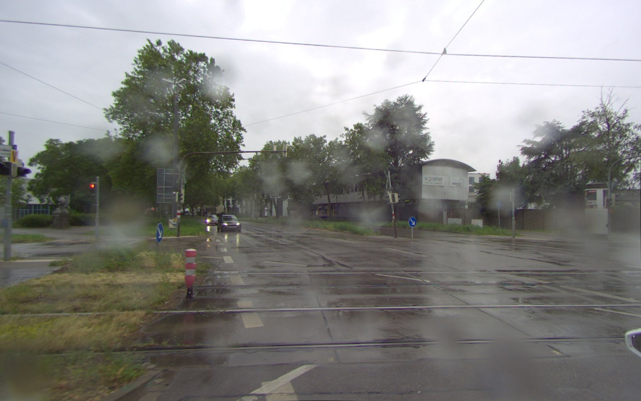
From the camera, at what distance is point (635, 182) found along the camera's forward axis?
98.4ft

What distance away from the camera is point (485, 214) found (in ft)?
136

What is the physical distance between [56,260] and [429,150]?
45.4 meters

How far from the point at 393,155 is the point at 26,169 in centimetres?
4513

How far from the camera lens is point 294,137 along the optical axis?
64.5 m

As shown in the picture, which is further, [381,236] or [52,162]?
[52,162]

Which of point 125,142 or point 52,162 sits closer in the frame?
point 125,142

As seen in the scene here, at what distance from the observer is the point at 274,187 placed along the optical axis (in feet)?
199

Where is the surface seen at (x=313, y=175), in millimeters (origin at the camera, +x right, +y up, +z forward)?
(-1568, 4482, 55460)

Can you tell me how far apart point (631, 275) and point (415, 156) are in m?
38.7

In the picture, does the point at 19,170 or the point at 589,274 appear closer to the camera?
the point at 589,274

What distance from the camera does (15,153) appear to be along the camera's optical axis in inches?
392

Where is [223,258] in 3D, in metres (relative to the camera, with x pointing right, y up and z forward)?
(-3.11, -1.65, 10.23)

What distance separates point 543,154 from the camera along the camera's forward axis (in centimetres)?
6010

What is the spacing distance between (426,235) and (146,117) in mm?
30848

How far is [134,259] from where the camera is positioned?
29.7 ft

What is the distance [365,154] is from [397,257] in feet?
73.2

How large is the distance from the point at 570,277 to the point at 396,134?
128 ft

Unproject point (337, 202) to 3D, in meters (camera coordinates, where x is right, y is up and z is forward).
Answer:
(3.22, 0.05, 74.03)

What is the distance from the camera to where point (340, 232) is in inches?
1116

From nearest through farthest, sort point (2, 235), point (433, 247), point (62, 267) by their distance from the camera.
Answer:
1. point (62, 267)
2. point (433, 247)
3. point (2, 235)

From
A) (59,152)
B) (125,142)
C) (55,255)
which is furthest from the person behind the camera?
(59,152)

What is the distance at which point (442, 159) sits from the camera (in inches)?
1962
